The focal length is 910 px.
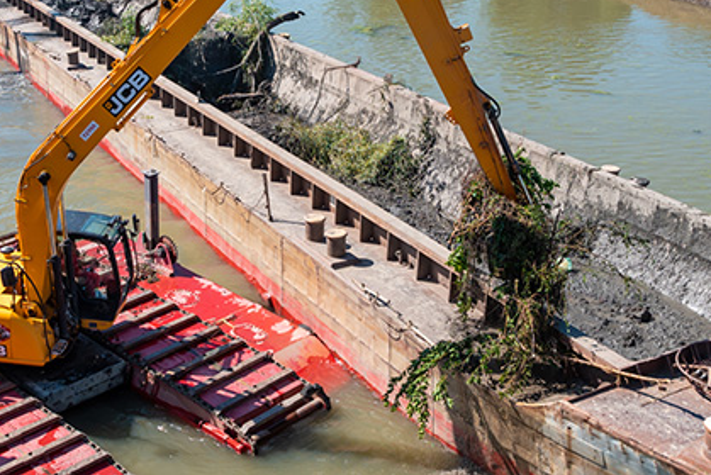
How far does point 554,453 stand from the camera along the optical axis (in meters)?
9.00

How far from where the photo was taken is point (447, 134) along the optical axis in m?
15.3

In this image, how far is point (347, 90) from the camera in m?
17.6

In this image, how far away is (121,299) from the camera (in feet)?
33.2

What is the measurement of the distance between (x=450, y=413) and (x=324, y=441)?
56.2 inches

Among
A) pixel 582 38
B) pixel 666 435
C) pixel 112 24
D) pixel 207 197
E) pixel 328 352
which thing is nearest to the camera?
pixel 666 435

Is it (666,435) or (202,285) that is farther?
(202,285)

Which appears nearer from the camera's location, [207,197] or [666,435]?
[666,435]

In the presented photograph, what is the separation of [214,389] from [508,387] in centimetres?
326

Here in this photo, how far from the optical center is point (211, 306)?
40.5 ft

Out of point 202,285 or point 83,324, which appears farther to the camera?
point 202,285

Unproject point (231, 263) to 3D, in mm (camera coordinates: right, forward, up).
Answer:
(-1976, 14403, -413)

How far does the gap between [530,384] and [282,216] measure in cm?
534

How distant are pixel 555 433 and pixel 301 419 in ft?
9.75

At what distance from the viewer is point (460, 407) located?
10.0 metres

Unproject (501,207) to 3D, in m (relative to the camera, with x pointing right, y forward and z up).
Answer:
(1.54, 9.80, 0.32)

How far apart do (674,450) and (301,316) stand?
5807 millimetres

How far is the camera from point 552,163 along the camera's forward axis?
14123 millimetres

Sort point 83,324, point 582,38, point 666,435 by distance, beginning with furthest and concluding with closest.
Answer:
point 582,38 → point 83,324 → point 666,435

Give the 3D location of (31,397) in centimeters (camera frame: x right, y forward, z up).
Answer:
(-347, 962, -171)

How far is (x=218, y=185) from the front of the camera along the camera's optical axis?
14.4 meters

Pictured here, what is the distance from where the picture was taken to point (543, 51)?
27066 millimetres

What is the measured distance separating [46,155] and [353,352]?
4.66 metres
